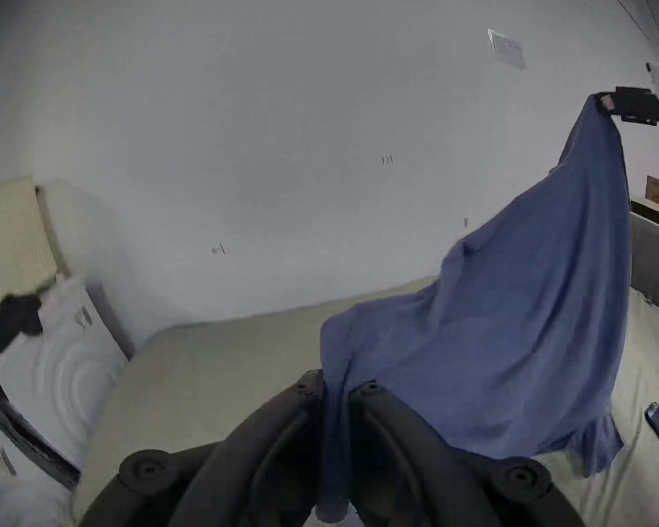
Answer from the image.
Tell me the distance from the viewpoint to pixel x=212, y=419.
About 49.1 cm
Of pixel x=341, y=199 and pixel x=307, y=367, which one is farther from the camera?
Pixel x=341, y=199
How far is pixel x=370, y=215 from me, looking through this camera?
About 86.2 cm
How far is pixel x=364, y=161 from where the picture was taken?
About 78.6 cm
